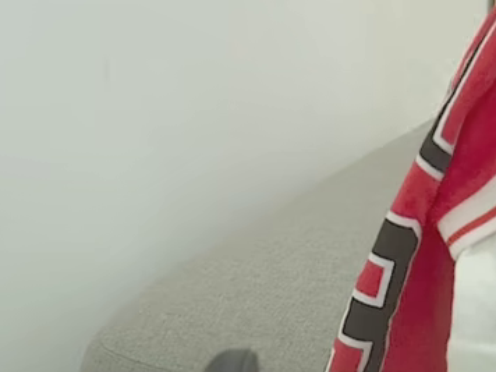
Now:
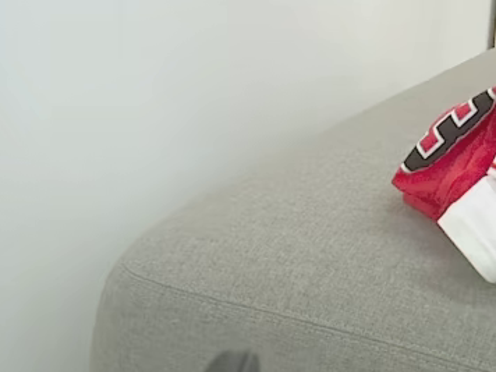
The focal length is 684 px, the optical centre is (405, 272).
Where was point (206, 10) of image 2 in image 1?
[189, 79]
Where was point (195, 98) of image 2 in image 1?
[182, 162]
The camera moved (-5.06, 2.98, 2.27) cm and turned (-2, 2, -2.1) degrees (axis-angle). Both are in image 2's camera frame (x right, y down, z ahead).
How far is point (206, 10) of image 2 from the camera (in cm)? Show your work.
Match in image 1: (189, 79)
Lens distortion: small
Corrected for the turn = (189, 79) rotated by (2, -2, 2.1) degrees = (168, 42)
Parallax in x = 168 − 206 = -38 px
Pixels from centre = 168 − 405 = -237 px
Depth = (focal length × move right − pixels from centre × move ahead) / parallax = (684 × (-5.06) − (-237) × 2.27) / (-38) = (-3461.04 − (-537.99)) / (-38) = -2923.05 / (-38) = 76.9 cm
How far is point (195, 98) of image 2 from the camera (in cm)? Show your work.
Match in image 1: (182, 162)
Lens distortion: small
Corrected for the turn = (182, 162) rotated by (2, -2, 2.1) degrees = (158, 127)
Parallax in x = 158 − 195 = -37 px
Pixels from centre = 158 − 405 = -247 px
Depth = (focal length × move right − pixels from centre × move ahead) / parallax = (684 × (-5.06) − (-247) × 2.27) / (-37) = (-3461.04 − (-560.69)) / (-37) = -2900.35 / (-37) = 78.4 cm
